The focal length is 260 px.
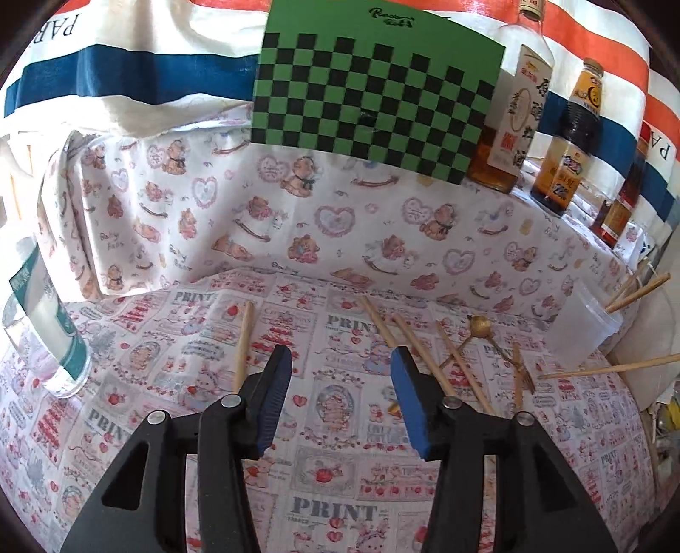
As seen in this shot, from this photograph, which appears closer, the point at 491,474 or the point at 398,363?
the point at 398,363

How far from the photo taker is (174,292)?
25.8 centimetres

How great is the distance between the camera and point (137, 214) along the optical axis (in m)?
0.238

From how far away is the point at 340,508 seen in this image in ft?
0.394

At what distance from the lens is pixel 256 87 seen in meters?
0.145

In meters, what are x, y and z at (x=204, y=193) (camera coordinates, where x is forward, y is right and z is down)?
(0.220, -0.131, -0.089)

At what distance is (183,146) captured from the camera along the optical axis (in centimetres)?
19.3

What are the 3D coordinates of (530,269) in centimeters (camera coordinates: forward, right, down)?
(26.1, 23.9, -1.9)

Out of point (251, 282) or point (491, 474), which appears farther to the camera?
point (251, 282)

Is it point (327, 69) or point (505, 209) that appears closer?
point (327, 69)

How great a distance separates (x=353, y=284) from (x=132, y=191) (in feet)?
0.933

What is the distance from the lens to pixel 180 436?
62mm

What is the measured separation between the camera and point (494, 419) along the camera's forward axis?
6.8 centimetres

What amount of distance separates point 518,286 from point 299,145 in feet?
0.985

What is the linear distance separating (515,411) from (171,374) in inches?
12.48

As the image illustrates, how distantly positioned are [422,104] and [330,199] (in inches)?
4.49

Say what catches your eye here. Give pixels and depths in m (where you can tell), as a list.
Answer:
- water bottle [46,328]
- cup [583,325]
- gold spoon [480,329]: 0.265 m

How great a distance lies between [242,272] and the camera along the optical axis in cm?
27.6
